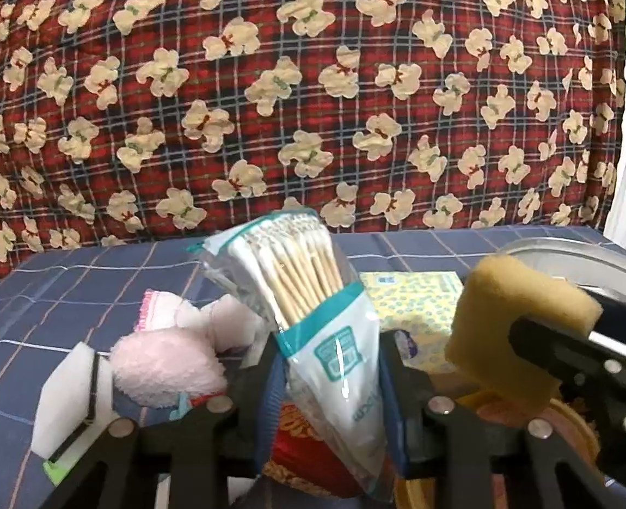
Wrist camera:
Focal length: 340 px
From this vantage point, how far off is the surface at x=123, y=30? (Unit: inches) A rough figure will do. 13 inches
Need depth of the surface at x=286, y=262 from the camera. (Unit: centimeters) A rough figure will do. 12 centimeters
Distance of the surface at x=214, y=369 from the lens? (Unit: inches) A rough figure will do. 8 inches
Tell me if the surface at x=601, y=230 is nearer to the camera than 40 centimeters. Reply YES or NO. NO
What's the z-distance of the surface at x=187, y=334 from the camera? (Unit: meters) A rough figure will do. 0.19 meters
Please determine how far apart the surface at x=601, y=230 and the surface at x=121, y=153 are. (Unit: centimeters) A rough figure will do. 99 centimeters
